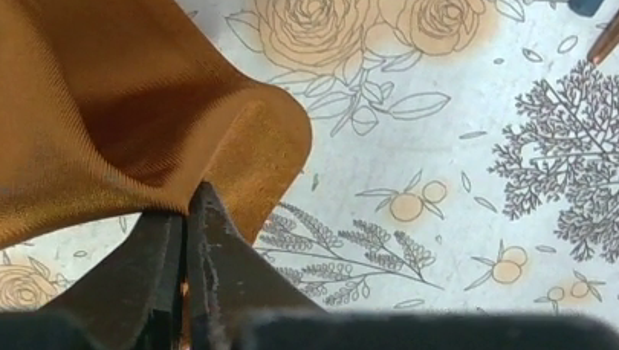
**Could you figure out which of the surface at (x=110, y=291) and the surface at (x=225, y=5) is farther away?**
the surface at (x=225, y=5)

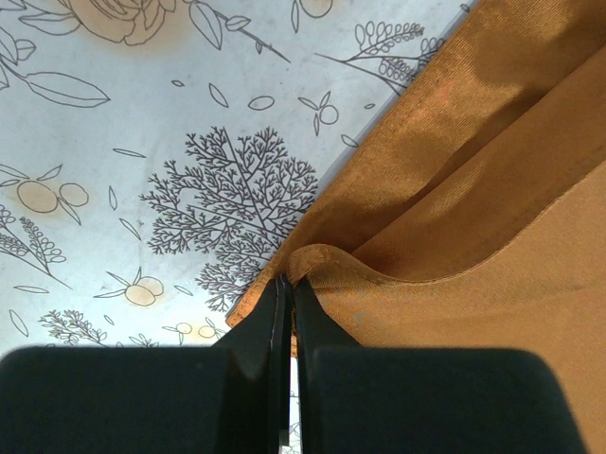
**Could you figure out which of the surface at (x=447, y=206) and the surface at (x=362, y=91) is farther away?**
the surface at (x=447, y=206)

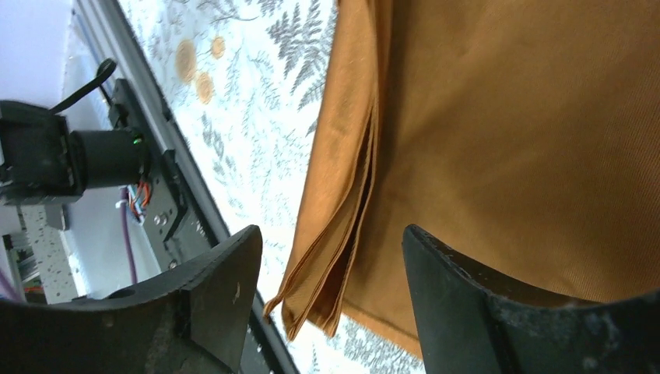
**Could you figure out which of the surface at (x=12, y=255) and the surface at (x=601, y=72) is farther away?**
the surface at (x=12, y=255)

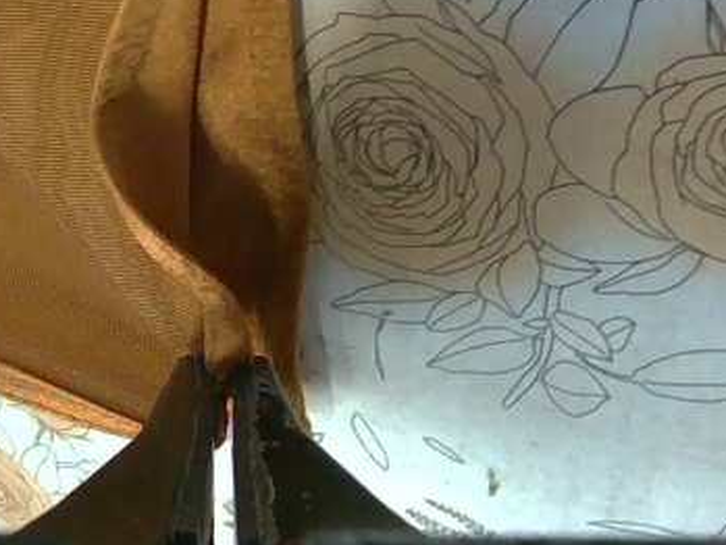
**Could you figure out which of the surface at (x=11, y=521) and the surface at (x=433, y=464) is farther away?**
the surface at (x=11, y=521)

